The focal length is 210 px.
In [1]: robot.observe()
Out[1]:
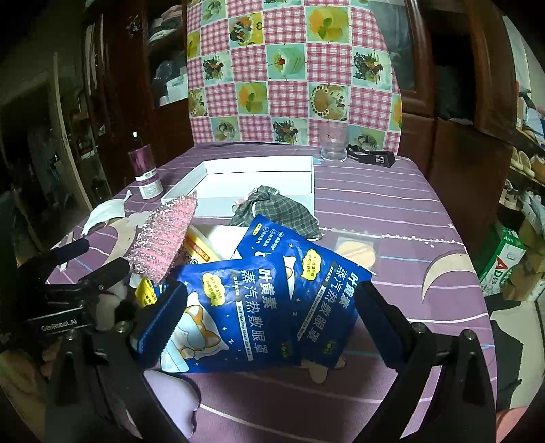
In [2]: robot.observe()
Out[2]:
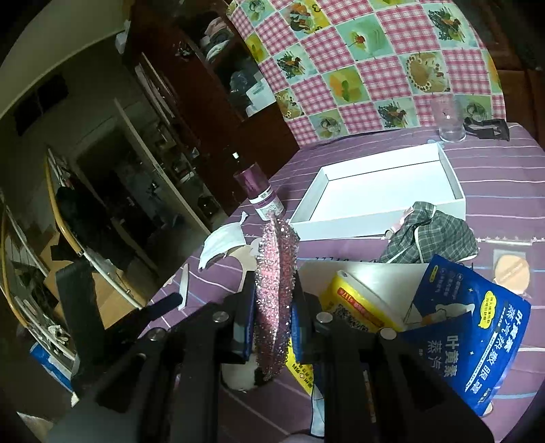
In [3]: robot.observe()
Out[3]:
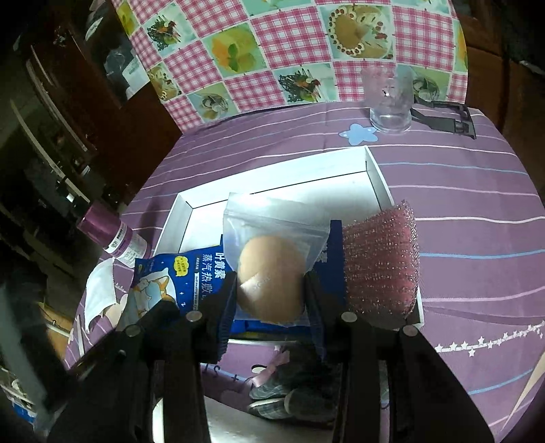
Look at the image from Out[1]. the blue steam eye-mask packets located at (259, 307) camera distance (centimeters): 15
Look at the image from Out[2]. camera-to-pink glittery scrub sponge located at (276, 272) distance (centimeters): 10
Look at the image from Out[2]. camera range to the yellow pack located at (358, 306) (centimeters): 13
